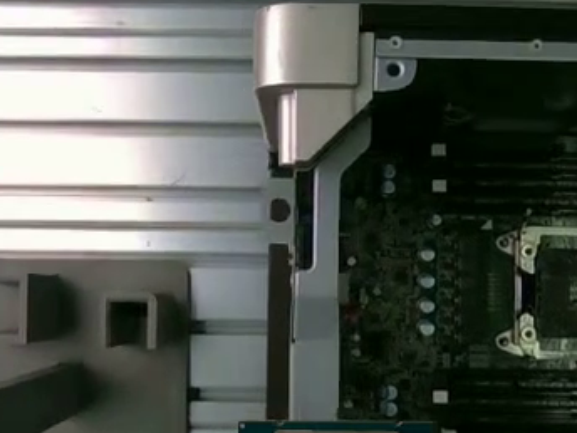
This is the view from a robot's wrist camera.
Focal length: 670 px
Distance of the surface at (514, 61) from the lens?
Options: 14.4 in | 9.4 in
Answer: 9.4 in
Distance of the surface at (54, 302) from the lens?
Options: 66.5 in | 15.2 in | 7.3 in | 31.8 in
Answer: 15.2 in
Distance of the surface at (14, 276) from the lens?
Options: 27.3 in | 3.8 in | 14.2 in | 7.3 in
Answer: 14.2 in
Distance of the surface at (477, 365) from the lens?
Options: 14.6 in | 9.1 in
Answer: 14.6 in
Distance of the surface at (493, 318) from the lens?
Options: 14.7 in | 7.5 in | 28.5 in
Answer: 14.7 in
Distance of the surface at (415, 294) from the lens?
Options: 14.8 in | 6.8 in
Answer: 14.8 in
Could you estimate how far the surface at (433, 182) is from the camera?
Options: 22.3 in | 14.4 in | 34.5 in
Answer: 14.4 in
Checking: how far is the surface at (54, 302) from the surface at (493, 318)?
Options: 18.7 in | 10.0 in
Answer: 10.0 in
